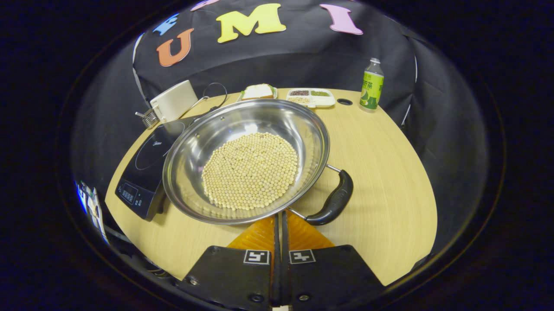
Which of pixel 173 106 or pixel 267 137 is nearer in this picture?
pixel 267 137

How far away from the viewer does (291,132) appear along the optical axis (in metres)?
0.246

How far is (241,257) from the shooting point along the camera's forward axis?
6.2cm

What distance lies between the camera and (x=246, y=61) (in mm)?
535

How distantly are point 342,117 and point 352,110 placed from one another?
0.068 metres

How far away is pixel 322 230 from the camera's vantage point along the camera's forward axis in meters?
0.168

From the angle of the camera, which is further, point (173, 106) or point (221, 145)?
point (173, 106)

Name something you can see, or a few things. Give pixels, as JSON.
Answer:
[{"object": "cooktop", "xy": [149, 172]}]

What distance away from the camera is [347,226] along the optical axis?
0.537 ft

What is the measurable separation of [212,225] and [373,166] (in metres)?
0.318

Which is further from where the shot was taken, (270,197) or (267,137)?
(267,137)

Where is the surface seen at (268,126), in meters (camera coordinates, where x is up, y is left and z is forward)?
(0.073, 0.021, 0.267)

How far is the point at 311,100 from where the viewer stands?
16.17 inches

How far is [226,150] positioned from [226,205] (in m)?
0.121

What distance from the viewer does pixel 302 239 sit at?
92 millimetres

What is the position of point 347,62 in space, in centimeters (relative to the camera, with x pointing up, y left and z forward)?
(55.2, -34.8, 47.3)

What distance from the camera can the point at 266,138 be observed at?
26.0 cm

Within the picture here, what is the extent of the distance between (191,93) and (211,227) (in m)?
0.689
